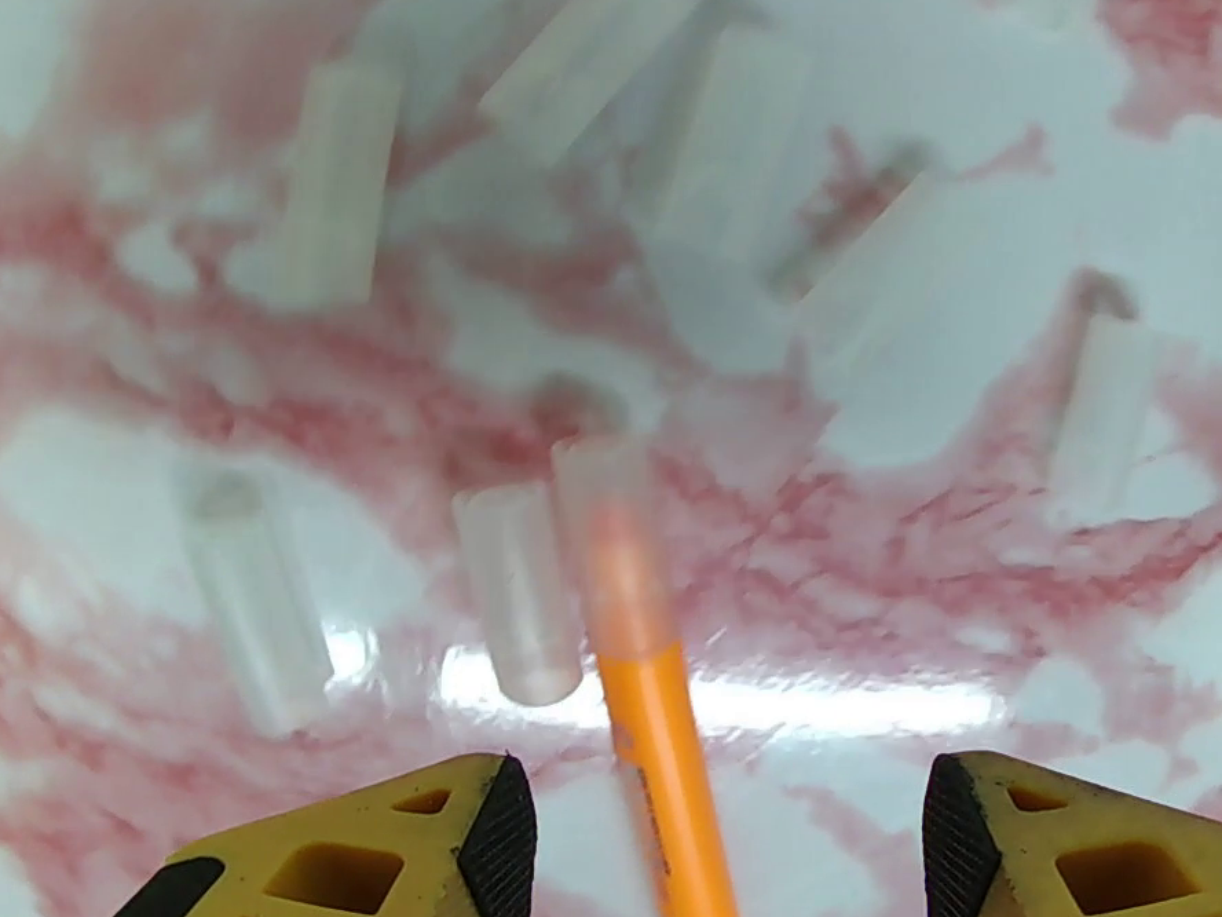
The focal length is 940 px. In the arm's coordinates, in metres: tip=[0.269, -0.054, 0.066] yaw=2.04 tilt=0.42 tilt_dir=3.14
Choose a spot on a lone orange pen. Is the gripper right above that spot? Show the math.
Lone orange pen: at (672, 800)
Where the gripper would land: (600, 568)
Offset right in the picture ≈ 0.009 m
Offset up in the picture ≈ -0.042 m
Picture right, in the arm's axes = (cos(yaw), sin(yaw)) = (cos(2.04), sin(2.04)) = (-0.452, 0.892)
Picture up, in the arm's axes = (-sin(yaw), cos(yaw)) = (-0.892, -0.452)
Move = offset right × picture right + offset up × picture up = 0.009 × (-0.452, 0.892) + (-0.042) × (-0.892, -0.452) = (0.033, 0.027) m
Goal = tip + move = (0.269, -0.054) + (0.033, 0.027) = (0.302, -0.027) m
Length of the move = √(0.033² + 0.027²) = 0.043 m
Lined up (within 0.02 m)? 0.043 ≥ 0.02, so no
